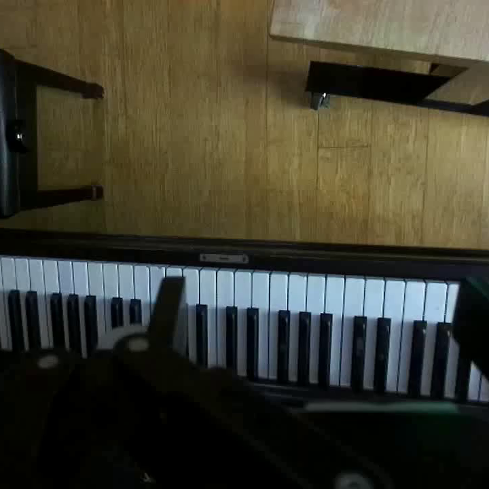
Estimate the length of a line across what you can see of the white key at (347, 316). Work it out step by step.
Actual size ~ 14.4 cm
Edges: (346, 386), (349, 277)
Apparent size = sqrt((349 - 346)**2 + (386 - 277)**2) = 109 px
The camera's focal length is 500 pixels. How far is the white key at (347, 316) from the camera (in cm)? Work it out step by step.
Depth = focal length * actual size / apparent size = 500 * 14.4 / 109 = 66.1 cm
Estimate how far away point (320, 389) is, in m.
0.644
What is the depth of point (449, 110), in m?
1.114
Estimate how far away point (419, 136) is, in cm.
124.7
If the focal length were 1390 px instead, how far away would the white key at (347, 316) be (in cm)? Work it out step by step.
Depth = focal length * actual size / apparent size = 1390 * 14.4 / 109 = 183.6 cm
